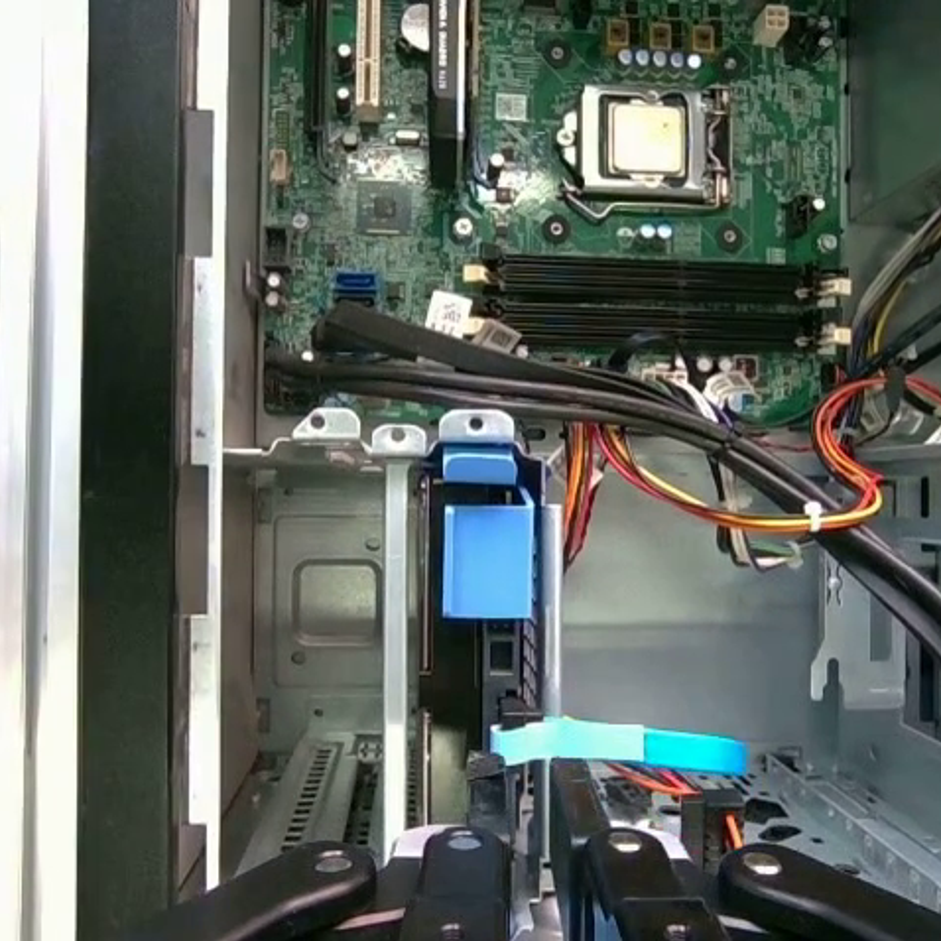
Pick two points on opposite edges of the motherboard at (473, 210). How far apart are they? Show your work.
Physical span ≈ 24.6 cm
Edges: (264, 210), (839, 210)
Span in pixels = 839 - 264 = 575 px
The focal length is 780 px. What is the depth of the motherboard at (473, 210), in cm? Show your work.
Depth = focal length × physical span / span in pixels = 780 × 24.6 / 575 = 33.4 cm
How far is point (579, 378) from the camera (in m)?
0.261
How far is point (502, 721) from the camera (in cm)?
17.9
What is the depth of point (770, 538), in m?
0.319
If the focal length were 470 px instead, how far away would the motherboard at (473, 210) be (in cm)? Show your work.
Depth = focal length × physical span / span in pixels = 470 × 24.6 / 575 = 20.1 cm
